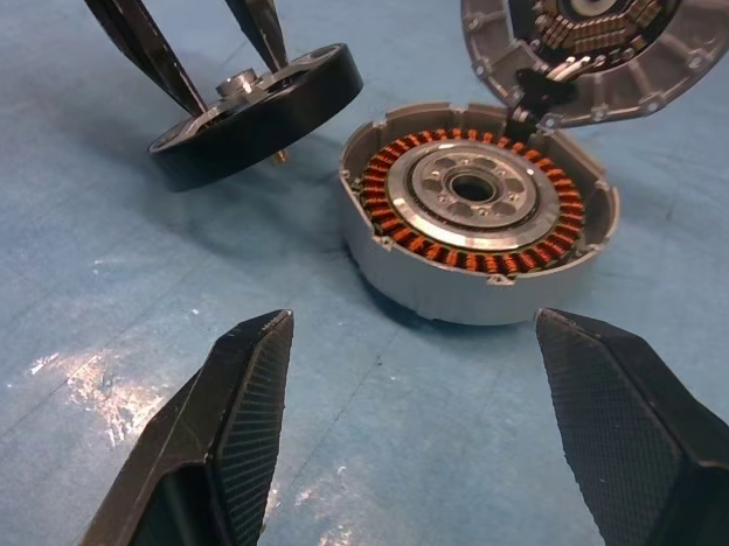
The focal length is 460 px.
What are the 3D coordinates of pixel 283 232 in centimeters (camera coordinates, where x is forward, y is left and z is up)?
(18.2, 3.2, 1.6)

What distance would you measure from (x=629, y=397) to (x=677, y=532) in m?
0.018

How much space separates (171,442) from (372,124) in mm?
144

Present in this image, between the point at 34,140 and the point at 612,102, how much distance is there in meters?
0.250

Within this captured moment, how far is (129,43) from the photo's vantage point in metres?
0.166

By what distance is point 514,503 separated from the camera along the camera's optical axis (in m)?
0.125

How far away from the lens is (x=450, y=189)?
0.163m

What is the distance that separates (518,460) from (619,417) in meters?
0.070

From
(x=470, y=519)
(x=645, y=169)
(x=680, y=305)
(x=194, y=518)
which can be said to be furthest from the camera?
(x=645, y=169)

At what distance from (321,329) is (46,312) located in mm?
95

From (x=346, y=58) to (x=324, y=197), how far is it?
0.056 metres

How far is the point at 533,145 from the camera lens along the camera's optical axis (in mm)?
184

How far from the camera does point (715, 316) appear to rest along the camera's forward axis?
7.26 inches

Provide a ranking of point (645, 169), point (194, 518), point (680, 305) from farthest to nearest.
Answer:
1. point (645, 169)
2. point (680, 305)
3. point (194, 518)

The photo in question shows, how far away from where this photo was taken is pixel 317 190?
7.81 inches

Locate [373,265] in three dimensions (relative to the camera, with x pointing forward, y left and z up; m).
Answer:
(0.148, -0.003, 0.002)

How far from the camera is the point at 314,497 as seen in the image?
0.410 feet

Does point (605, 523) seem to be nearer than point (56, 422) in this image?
Yes

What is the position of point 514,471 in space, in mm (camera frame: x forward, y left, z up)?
(131, -43, -57)

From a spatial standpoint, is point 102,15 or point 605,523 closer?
point 605,523

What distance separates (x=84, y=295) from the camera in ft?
0.521

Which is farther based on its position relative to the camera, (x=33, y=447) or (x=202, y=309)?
(x=202, y=309)

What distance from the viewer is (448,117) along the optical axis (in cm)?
19.0
